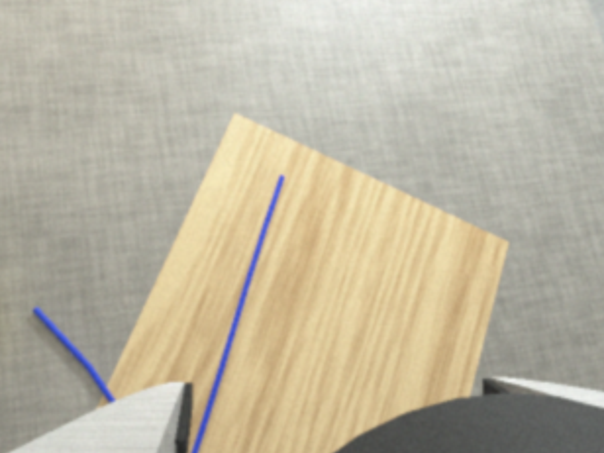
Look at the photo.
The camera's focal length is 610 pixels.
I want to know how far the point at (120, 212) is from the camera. Around 42.3 centimeters.
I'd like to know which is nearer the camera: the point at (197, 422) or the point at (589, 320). Pretty sure it's the point at (197, 422).
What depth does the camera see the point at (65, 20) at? Estimated at 44.8 centimeters.
